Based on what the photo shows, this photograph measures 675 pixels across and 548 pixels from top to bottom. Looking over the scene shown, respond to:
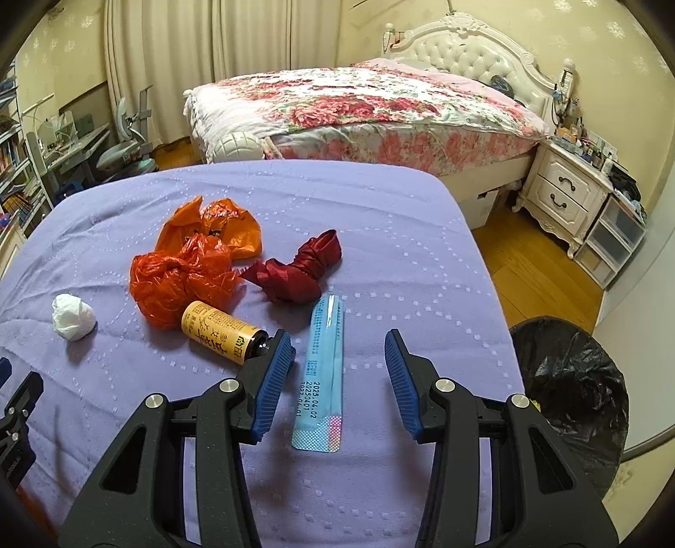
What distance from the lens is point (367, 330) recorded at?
0.504 feet

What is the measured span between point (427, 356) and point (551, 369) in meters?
0.251

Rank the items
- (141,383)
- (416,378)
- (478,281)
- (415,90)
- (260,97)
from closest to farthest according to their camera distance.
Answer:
(416,378), (141,383), (478,281), (260,97), (415,90)

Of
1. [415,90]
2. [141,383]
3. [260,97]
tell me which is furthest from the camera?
[415,90]

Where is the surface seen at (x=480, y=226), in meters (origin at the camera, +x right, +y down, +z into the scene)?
(0.780, -0.252, 1.269)

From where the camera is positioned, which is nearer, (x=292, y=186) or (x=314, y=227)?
(x=314, y=227)

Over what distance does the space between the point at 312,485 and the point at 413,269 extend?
0.156 m

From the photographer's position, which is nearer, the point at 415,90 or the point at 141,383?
the point at 141,383

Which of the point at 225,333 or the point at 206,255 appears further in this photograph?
the point at 206,255

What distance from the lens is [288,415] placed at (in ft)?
0.387

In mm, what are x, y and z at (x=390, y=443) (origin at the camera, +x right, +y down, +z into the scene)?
(26, 86, 109)

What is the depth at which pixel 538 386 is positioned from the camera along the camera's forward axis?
24.1 centimetres

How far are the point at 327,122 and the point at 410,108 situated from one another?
29.7 centimetres

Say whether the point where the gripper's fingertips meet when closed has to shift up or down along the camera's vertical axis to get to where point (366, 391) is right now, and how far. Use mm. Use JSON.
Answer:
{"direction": "down", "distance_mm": 27}

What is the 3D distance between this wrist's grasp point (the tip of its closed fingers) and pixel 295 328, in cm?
3.7

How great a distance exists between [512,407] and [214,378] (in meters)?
0.145

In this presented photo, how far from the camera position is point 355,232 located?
0.699 feet

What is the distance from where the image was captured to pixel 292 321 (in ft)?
0.516

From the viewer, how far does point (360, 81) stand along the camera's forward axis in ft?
3.204

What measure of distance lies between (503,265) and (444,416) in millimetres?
1284

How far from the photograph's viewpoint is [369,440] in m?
0.110

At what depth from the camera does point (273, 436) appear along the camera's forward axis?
4.32 inches

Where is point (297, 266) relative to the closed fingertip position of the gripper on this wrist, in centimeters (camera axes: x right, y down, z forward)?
(-2.7, -4.0, 3.7)

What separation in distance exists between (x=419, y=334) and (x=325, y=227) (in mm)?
118

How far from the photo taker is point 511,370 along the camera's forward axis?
13.1 centimetres

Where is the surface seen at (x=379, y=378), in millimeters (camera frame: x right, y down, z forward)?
(23, 58, 133)

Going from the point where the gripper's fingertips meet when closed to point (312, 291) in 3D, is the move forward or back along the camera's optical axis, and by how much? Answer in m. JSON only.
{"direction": "forward", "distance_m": 0.024}
